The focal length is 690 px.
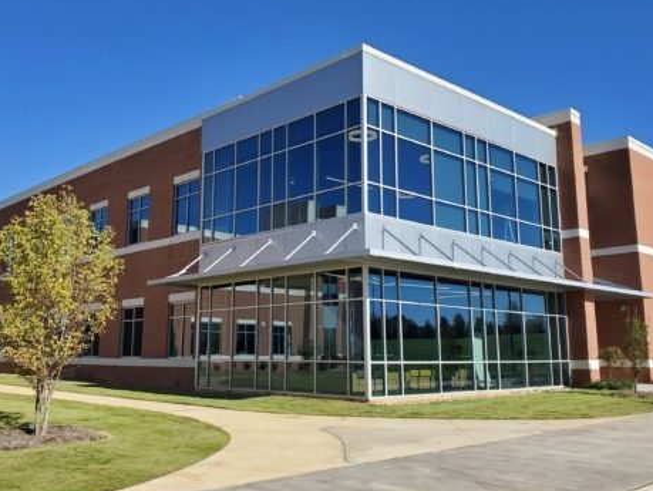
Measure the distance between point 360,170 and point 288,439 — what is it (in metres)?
9.86

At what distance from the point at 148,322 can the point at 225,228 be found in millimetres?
6515

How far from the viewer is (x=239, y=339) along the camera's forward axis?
2414 centimetres

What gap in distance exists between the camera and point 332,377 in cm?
2074

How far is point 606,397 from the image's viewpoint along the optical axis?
74.8 feet

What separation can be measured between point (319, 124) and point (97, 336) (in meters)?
16.8

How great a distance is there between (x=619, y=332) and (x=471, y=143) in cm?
1248

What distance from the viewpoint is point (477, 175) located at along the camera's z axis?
25.0 m

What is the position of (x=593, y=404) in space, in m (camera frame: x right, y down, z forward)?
(7.72, 4.59, 20.39)

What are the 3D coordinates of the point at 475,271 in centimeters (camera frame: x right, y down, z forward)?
(467, 79, 2184)

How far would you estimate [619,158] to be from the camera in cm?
3226

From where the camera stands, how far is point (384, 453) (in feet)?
36.9

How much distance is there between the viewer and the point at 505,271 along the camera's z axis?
2298 centimetres

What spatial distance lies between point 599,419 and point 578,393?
7.73m

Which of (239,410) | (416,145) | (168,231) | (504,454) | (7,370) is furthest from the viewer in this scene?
(7,370)

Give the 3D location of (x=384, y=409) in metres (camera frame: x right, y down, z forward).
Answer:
(1.51, 4.25, 18.31)

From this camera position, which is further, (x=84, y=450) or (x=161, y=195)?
(x=161, y=195)

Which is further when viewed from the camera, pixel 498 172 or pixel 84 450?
pixel 498 172

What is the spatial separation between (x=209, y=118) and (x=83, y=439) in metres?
17.1

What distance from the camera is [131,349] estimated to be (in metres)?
30.5

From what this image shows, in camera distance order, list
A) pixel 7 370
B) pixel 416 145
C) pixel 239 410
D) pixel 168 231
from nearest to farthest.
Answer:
pixel 239 410, pixel 416 145, pixel 168 231, pixel 7 370

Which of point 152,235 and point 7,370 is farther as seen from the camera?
point 7,370

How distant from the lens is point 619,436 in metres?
13.7
